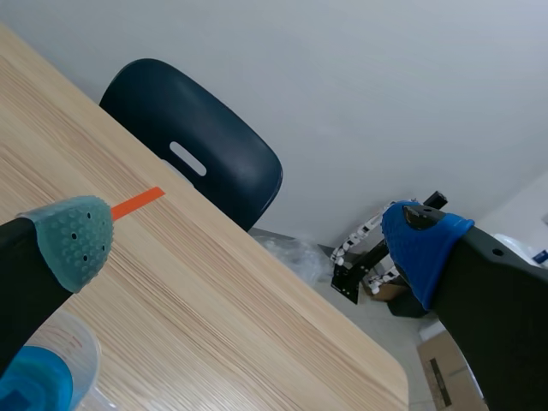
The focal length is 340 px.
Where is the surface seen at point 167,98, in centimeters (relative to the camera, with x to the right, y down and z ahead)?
(-24.4, -22.8, 72.5)

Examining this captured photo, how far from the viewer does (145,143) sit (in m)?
0.756

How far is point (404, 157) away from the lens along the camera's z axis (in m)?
1.581

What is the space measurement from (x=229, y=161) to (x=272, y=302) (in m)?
0.328

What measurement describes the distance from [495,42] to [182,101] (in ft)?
4.009

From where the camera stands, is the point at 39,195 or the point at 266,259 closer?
the point at 39,195

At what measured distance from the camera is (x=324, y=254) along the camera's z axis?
1.959 meters

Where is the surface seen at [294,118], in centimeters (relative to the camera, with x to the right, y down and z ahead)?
(5.6, -33.0, 129.9)

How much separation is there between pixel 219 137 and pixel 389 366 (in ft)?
1.818

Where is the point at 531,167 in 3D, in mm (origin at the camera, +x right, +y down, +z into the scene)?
(1408, -204, 1848)

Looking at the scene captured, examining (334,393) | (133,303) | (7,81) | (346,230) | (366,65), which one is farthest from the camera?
(346,230)

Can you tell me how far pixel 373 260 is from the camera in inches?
72.98

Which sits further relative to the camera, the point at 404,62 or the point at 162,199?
the point at 404,62

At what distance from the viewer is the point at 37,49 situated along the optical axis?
939 millimetres

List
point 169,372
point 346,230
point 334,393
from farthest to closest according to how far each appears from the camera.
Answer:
point 346,230 > point 334,393 > point 169,372

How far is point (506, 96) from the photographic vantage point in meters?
1.455

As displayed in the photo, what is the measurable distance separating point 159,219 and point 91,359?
27.2 cm

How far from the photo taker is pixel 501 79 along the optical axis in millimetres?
1381

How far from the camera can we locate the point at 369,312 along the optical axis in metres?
1.952

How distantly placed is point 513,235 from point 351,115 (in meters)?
1.468

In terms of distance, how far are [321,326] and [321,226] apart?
1268mm

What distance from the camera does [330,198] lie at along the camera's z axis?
65.55 inches
